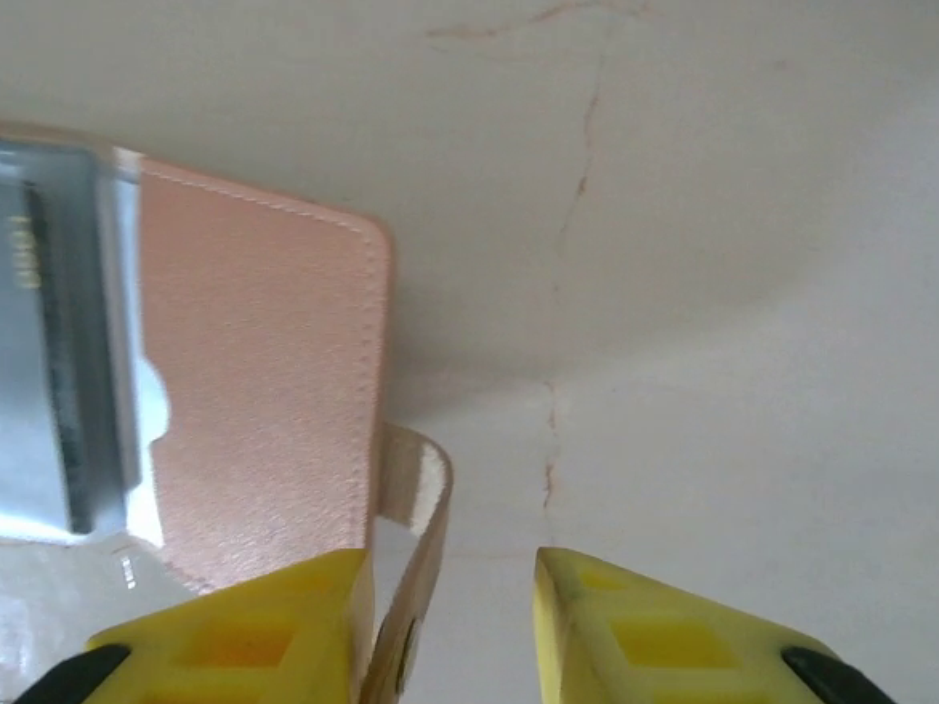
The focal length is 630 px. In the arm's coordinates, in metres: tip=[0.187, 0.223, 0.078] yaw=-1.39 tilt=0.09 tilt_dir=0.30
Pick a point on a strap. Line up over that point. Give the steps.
Strap: pixel (414, 483)
Going straight down, the gripper lands at: (456, 392)
Error right in the image: about -0.009 m
Error up in the image: about -0.011 m
Image right, in the arm's axes = (cos(yaw), sin(yaw)) = (cos(-1.39), sin(-1.39)) = (0.180, -0.984)
Image up, in the arm's axes = (-sin(yaw), cos(yaw)) = (0.984, 0.180)
Move = error right * image right + error up * image up = -0.009 * (0.180, -0.984) + (-0.011) * (0.984, 0.180) = (-0.012, 0.007) m
Target = tip + move = (0.187, 0.223) + (-0.012, 0.007) = (0.175, 0.230) m
Distance to move = sqrt((-0.012)^2 + 0.007^2) = 0.014 m
Lined up before moving (within 0.02 m)? 0.014 < 0.02, so yes
